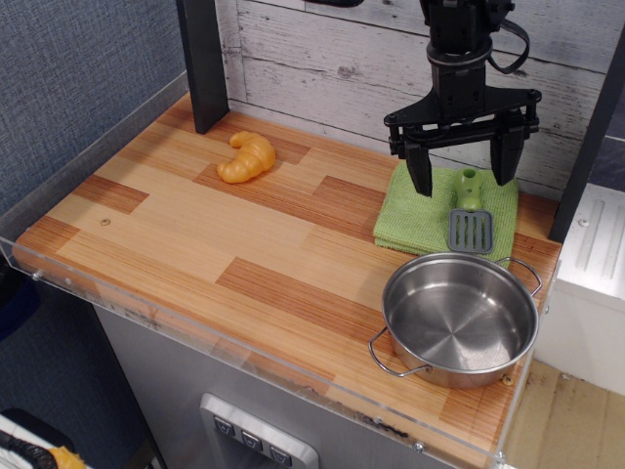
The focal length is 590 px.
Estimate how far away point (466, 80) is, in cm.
37.3
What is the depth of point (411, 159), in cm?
41.3
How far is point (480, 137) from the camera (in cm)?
41.1
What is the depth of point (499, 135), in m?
0.404
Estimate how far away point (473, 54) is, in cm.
35.6
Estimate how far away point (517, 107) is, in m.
0.392
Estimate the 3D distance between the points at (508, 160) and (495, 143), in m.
0.023
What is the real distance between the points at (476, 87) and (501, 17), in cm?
4.4
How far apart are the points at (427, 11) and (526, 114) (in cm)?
10.1
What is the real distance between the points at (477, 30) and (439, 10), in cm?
2.5
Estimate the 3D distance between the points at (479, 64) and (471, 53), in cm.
1.4
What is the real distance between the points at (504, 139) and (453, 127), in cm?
3.6
